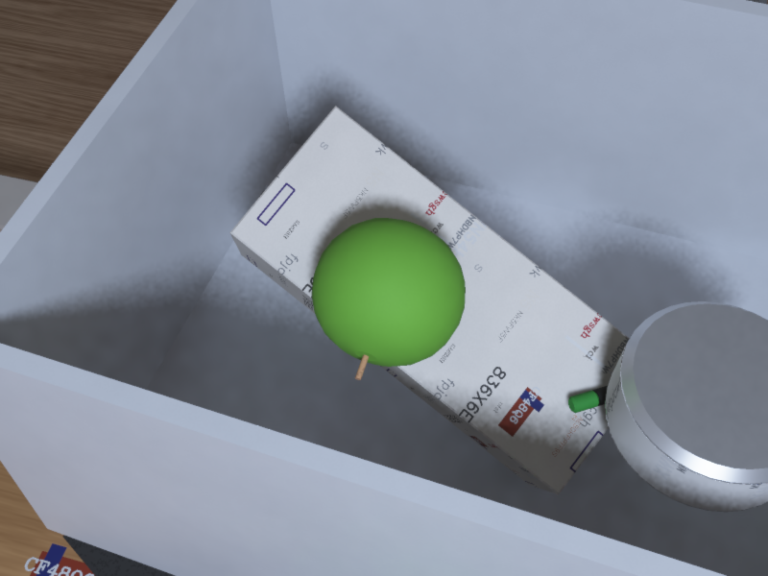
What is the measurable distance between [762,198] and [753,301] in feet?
0.198

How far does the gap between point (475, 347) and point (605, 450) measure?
0.124 m

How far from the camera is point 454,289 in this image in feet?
1.377

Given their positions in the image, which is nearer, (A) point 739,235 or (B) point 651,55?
(B) point 651,55

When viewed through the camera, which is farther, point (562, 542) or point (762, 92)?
point (762, 92)

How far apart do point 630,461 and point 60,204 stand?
26.4 cm

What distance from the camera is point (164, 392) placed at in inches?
22.87

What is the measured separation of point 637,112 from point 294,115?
22.0 centimetres

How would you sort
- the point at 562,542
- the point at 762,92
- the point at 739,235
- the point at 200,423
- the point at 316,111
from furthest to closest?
the point at 316,111 → the point at 739,235 → the point at 762,92 → the point at 200,423 → the point at 562,542

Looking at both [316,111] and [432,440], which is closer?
[432,440]

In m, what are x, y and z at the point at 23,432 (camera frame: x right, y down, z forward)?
(-0.150, 0.060, 0.439)

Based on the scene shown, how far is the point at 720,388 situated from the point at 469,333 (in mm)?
109

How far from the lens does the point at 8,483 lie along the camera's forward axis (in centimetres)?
55.4

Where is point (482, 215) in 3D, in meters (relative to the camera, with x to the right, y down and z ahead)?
(0.061, -0.045, 0.650)

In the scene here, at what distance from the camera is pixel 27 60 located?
203.7 centimetres

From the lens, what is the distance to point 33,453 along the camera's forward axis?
0.455m

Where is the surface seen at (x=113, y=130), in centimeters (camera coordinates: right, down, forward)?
(-12.3, -7.2, 47.9)

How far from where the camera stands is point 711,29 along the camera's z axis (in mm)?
514

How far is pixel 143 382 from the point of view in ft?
1.895

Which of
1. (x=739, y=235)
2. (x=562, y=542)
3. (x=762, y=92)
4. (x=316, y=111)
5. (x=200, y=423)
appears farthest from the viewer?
(x=316, y=111)

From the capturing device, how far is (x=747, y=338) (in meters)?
0.440

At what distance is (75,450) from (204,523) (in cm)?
6.2

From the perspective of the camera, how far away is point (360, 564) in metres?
0.416
